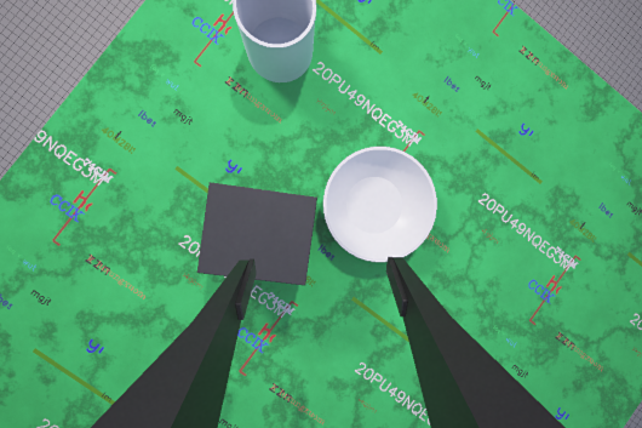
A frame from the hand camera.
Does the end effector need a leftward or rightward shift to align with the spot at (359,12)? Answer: I'd say right.
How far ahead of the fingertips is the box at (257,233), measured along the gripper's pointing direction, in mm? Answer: 103 mm or so.
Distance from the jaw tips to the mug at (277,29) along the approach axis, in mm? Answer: 294 mm from the fingertips.
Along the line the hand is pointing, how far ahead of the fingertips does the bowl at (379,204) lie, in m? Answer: 0.205 m or so.
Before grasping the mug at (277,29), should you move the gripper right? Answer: No.
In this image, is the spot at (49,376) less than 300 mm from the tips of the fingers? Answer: No.
